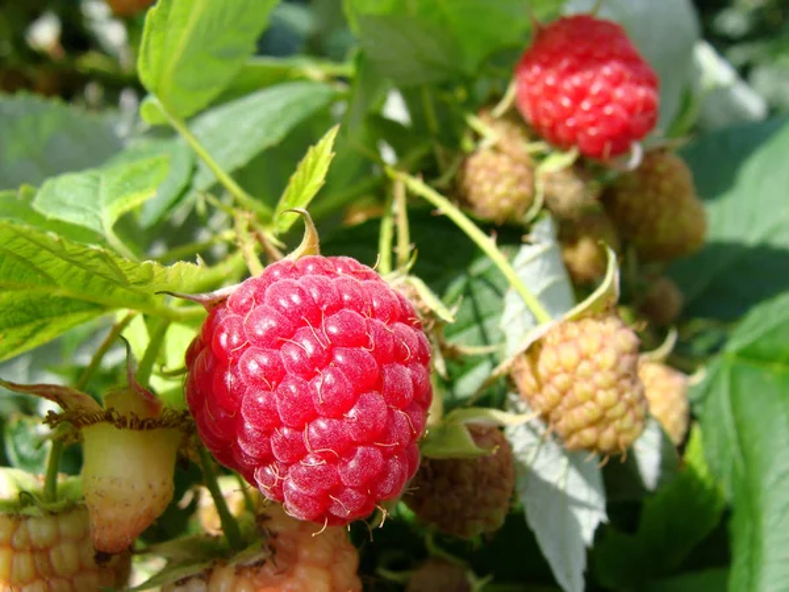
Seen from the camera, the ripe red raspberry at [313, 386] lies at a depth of 11.1cm.
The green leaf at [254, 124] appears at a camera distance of 16.2cm.
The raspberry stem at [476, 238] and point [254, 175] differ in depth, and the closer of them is the raspberry stem at [476, 238].
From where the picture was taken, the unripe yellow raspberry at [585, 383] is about 13.1cm away.
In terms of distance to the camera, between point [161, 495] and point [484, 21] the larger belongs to point [484, 21].
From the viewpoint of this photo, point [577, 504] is 14.7cm away.
